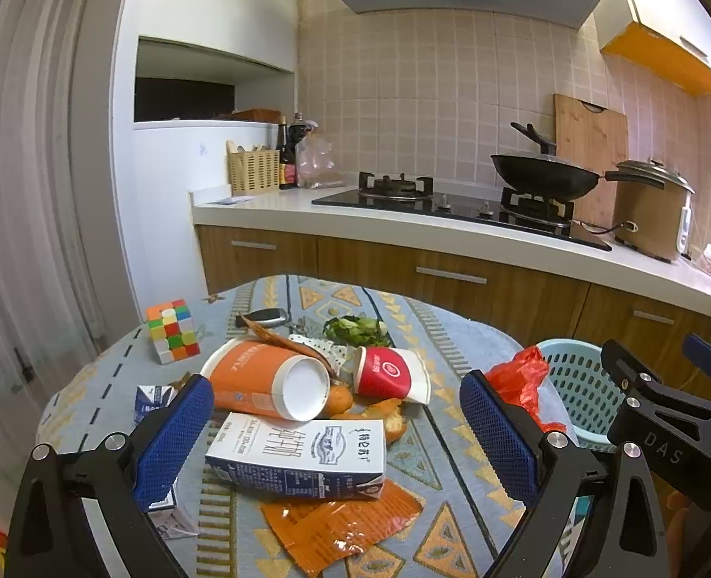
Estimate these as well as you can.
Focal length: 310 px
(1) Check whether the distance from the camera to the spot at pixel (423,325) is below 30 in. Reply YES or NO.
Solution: YES
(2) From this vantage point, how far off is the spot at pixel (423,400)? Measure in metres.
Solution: It's 0.281 m away.
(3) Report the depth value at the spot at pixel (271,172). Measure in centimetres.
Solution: Roughly 94.5 cm.
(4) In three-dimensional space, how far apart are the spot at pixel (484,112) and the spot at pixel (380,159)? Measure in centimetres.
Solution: approx 44.3 cm
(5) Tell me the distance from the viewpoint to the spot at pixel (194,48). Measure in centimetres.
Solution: The depth is 61.6 cm.
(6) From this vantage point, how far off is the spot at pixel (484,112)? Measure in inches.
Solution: It's 35.2 in away.
